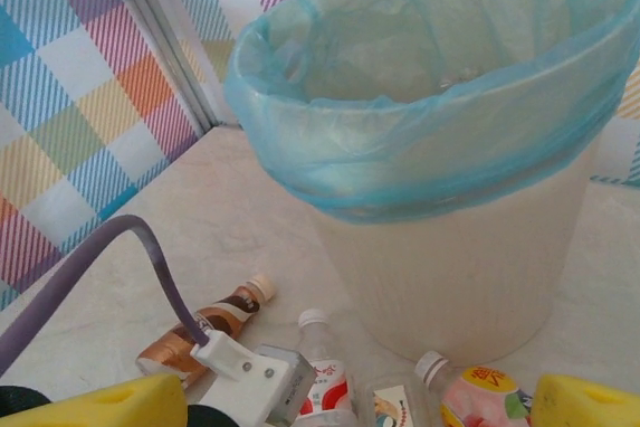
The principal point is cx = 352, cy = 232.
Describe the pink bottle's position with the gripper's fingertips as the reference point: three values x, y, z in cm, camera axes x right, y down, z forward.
(10.0, 9.8, 24.0)
